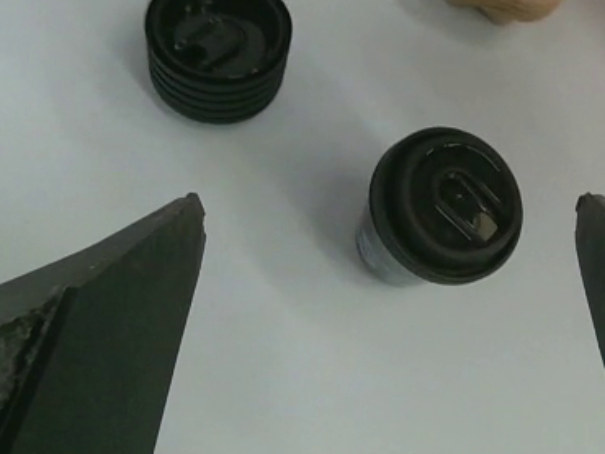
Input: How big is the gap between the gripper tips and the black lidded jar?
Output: 0.189 meters in a straight line.
